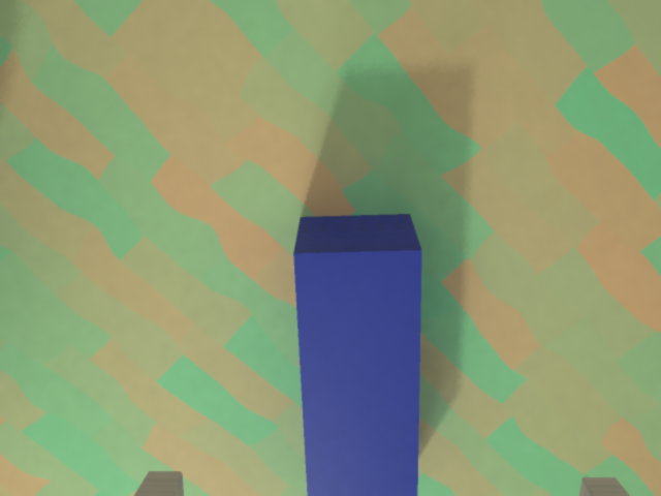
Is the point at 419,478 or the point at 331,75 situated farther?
the point at 419,478

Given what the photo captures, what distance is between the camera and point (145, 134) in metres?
0.22

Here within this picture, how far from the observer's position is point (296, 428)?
0.26 metres

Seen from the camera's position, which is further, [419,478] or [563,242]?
[419,478]

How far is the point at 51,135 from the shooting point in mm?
218

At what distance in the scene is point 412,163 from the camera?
0.721 ft

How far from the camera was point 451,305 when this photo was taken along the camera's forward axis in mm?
238

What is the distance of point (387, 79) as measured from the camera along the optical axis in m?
0.21

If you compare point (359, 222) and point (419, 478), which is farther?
point (419, 478)

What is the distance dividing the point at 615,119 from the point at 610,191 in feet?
0.08

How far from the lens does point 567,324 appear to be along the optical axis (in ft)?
0.79

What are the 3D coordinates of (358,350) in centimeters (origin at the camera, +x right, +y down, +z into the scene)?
(0.9, 3.2, 20.5)

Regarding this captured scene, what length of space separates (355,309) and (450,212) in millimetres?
52

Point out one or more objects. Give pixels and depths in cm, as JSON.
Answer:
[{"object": "block", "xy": [359, 352], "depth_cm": 20.5}]

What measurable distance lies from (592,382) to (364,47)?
0.495ft

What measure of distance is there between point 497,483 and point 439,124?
14.8cm

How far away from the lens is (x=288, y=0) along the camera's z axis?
20.2cm

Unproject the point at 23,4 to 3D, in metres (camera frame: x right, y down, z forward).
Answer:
(-0.095, -0.076, 0.204)
